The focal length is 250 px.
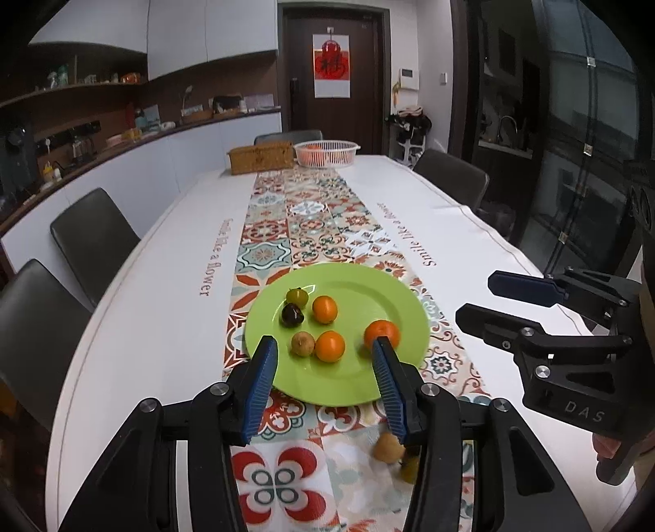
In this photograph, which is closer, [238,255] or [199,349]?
[199,349]

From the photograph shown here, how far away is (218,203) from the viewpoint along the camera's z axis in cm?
67.6

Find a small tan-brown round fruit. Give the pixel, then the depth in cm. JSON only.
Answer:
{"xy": [303, 345], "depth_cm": 26.1}

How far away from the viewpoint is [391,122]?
1.882 m

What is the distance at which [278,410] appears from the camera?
0.747 feet

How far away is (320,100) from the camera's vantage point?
6.219 ft

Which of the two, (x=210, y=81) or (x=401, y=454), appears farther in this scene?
(x=210, y=81)

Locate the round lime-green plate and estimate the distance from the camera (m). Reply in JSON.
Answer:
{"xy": [352, 278], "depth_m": 0.363}

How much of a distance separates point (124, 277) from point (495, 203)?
2.655 metres

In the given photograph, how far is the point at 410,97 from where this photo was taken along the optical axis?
5.901 feet

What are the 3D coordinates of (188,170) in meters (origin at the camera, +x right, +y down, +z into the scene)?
(-1.071, -0.847, 1.642)

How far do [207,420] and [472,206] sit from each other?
29.42 inches

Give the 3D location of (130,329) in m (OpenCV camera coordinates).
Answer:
(-0.307, 0.081, 0.305)

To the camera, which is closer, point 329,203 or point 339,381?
point 339,381

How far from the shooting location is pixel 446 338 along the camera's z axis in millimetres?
290

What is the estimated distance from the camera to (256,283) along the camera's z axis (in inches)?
15.09

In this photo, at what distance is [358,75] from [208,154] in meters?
1.544

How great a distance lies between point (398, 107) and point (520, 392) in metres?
2.420

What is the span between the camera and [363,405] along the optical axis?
229 millimetres
